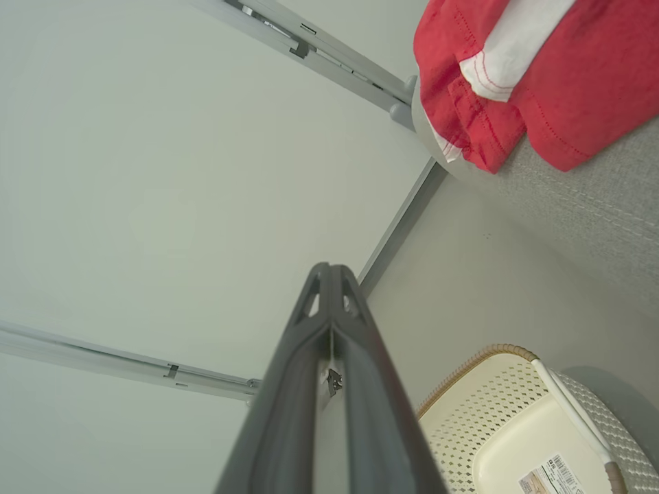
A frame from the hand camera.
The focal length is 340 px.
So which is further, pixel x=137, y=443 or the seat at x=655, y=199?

Pixel x=137, y=443

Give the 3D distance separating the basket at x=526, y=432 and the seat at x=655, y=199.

18.3 in

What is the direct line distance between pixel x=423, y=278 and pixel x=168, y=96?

29.1 in

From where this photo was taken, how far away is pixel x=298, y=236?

36.7 in

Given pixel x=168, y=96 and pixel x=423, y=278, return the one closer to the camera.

Pixel x=168, y=96

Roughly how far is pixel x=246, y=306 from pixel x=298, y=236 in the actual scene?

11.0 in

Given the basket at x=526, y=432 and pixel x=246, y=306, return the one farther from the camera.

Pixel x=246, y=306

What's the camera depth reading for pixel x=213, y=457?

34.2 in

